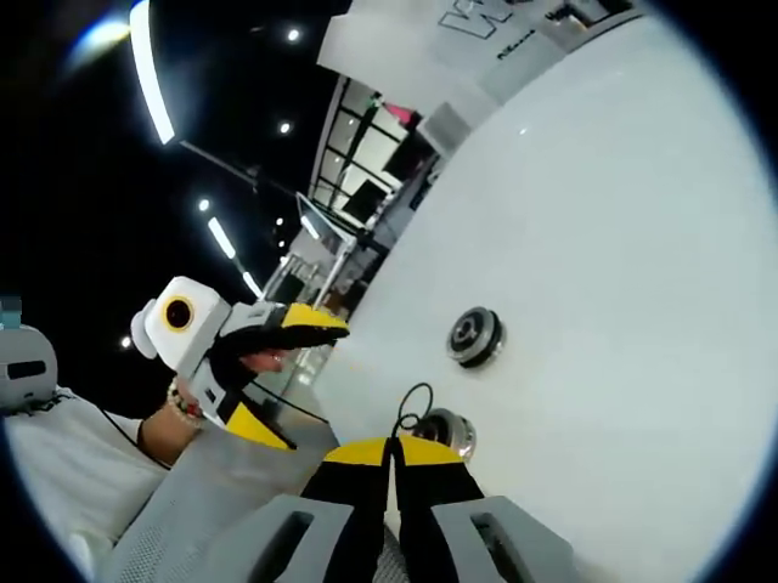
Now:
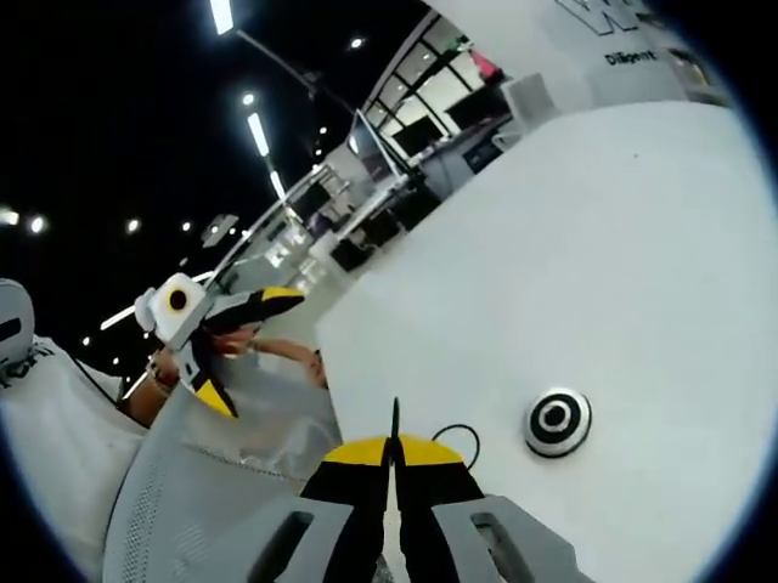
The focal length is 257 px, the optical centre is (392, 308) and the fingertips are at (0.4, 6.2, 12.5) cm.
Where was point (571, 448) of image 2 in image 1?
[484, 348]
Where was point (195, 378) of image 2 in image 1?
[220, 405]
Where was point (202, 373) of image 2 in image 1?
[229, 397]
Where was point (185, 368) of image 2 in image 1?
[206, 396]
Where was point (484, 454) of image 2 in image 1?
[435, 398]
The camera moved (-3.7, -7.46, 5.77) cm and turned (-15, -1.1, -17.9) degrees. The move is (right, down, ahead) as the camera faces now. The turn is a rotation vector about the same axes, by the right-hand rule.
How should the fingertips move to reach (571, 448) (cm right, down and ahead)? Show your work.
In image 1: (484, 348)
Lens distortion: too large to triangulate
Estimated depth ≈ 9.8 cm
Right of the camera ≈ 9.6 cm
Down from the camera ≈ 7.5 cm
Offset = (right, down, depth) − fingertips = (9.6, 7.5, 9.8) − (0.4, 6.2, 12.5) = (9.2, 1.3, -2.7) cm
Is that point where the fingertips would close? no
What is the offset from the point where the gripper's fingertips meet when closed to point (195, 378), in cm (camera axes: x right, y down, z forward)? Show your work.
In image 1: (220, 405)
Lens distortion: large, but it mostly cancels out here
Corrected for the turn = (220, 405) rotated by (15, 1.1, 17.9) degrees = (223, 281)
Disparity in y = 281 − 378 = -97 px
Pixels from centre = 281 − 308 = -27 px
Depth = (focal length × move down − pixels from centre × move ahead) ÷ disparity = (257 × (-7.46) − (-27) × 5.77) ÷ (-97) = (-1917.22 − (-155.79)) ÷ (-97) = -1761.43 ÷ (-97) = 18.2 cm
Right of the camera ≈ -18.5 cm
Down from the camera ≈ 6.5 cm
Offset = (right, down, depth) − fingertips = (-18.5, 6.5, 18.2) − (0.4, 6.2, 12.5) = (-18.9, 0.3, 5.7) cm
Is that point where the fingertips would close? no
